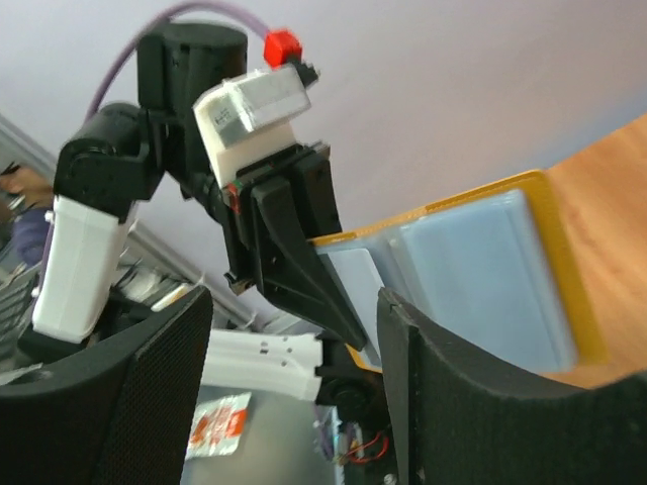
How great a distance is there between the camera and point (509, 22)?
22.98 inches

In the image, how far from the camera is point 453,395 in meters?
0.070

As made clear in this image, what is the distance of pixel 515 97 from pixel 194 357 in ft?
2.159

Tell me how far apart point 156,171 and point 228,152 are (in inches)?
4.16

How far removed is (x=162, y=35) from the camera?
0.270 metres

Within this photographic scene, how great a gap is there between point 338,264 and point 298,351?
0.869 feet

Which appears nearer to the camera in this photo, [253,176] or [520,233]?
[520,233]

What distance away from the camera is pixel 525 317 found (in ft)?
0.713

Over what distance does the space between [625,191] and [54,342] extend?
2.263 ft

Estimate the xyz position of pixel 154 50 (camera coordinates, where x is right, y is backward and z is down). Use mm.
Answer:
(-109, -274, -123)

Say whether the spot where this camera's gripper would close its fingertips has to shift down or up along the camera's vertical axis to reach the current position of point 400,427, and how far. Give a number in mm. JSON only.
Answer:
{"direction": "down", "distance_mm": 27}

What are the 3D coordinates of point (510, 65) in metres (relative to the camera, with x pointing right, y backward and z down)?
(0.263, -0.615, -0.251)

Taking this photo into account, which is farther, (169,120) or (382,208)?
(382,208)

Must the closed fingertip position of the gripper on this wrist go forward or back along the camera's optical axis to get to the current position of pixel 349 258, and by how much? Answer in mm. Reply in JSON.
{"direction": "forward", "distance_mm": 107}

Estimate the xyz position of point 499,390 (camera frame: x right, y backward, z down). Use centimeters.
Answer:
(2.6, -6.3, 2.1)

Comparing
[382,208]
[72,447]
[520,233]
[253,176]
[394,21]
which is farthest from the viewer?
[382,208]

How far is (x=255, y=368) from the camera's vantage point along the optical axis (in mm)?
482

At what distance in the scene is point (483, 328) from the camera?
0.230 meters

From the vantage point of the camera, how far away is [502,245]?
0.206 metres

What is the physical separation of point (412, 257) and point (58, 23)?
1.948 ft

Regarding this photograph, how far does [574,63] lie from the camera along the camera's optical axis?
2.021ft

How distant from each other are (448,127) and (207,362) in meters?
0.483

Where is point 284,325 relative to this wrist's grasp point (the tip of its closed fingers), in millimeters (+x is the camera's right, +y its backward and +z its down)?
(-66, -697, 143)

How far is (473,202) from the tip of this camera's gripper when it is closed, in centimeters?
10.5

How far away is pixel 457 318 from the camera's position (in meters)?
0.234

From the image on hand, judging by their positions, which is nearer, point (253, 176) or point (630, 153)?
point (253, 176)

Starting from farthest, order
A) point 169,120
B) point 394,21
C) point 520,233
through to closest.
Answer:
point 394,21
point 169,120
point 520,233
